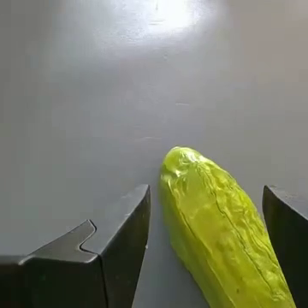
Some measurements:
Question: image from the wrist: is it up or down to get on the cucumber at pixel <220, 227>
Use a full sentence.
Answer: To aim directly at the cucumber at pixel <220, 227>, the end effector must shift, in its own camera frame, down.

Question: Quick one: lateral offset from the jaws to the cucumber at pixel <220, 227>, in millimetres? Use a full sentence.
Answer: The side offset from the fingertips to the cucumber at pixel <220, 227> works out to 4 millimetres to the right.

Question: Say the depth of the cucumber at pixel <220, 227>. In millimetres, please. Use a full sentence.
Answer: As far as I can tell, the cucumber at pixel <220, 227> is 133 millimetres from the camera.

